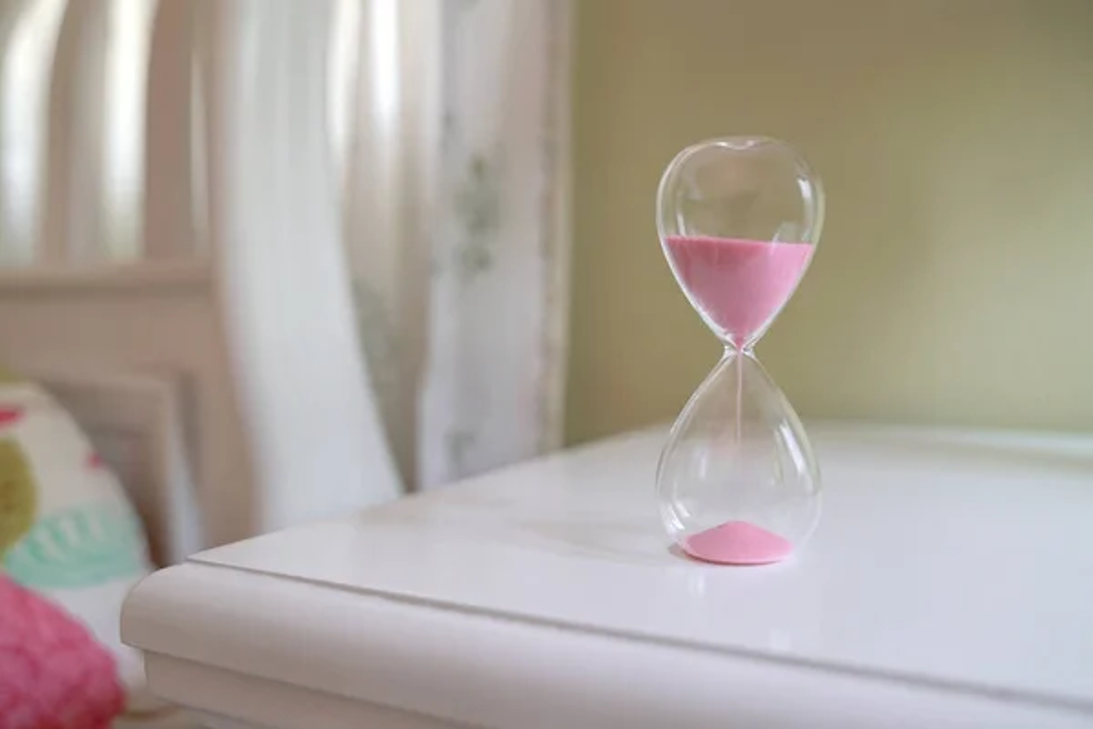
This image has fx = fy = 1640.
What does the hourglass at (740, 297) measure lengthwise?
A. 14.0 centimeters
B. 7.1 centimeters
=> A
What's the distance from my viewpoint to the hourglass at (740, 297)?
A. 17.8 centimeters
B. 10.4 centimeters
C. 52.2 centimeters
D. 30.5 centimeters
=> C
